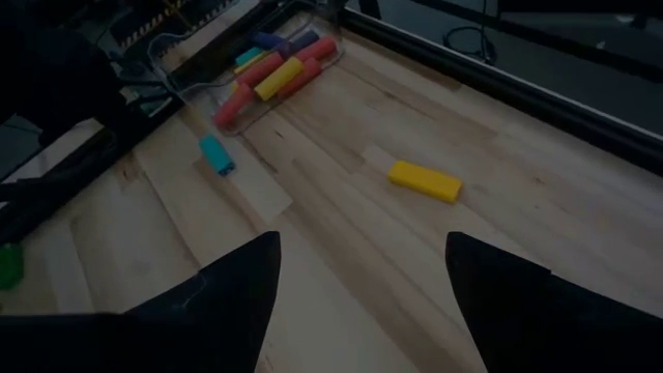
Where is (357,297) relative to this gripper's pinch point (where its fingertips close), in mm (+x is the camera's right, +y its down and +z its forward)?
(13, 88, 221)

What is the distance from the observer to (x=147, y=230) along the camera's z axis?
0.457m

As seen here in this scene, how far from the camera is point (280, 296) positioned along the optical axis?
354 millimetres

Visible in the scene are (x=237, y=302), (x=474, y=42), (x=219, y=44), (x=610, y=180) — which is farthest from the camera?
(x=474, y=42)

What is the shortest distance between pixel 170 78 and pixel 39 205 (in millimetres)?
291

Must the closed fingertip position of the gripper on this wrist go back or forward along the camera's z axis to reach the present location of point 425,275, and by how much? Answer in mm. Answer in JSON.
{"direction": "forward", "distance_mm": 212}

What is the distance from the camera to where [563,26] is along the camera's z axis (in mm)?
1465

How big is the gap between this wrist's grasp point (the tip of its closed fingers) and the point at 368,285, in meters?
0.238

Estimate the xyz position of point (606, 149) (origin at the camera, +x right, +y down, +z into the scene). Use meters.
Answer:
(0.266, -0.038, 0.328)

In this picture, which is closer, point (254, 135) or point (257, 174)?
point (257, 174)

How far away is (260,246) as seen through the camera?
0.093 meters

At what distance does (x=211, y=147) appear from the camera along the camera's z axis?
1.573 ft

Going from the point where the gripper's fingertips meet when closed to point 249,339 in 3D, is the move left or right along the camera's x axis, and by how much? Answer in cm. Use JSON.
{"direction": "left", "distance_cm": 3.1}

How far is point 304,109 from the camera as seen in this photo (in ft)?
1.581

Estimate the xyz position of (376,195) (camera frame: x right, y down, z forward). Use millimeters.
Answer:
(47, 8, 380)

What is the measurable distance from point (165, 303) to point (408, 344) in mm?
279

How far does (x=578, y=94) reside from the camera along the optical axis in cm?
129.5

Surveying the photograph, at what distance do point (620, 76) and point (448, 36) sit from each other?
72.7 centimetres

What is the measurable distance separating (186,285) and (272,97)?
18.56 inches

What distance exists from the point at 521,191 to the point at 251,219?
300mm

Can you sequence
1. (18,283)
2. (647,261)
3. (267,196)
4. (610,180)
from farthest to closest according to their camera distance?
(18,283)
(267,196)
(610,180)
(647,261)

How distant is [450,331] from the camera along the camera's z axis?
0.292m

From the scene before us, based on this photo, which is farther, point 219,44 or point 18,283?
point 219,44

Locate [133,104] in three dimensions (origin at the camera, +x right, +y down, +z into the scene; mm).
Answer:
(-328, -137, 548)

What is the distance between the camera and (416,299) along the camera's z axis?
313 millimetres

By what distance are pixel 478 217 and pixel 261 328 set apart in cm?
29.4

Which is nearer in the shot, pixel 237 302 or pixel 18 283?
pixel 237 302
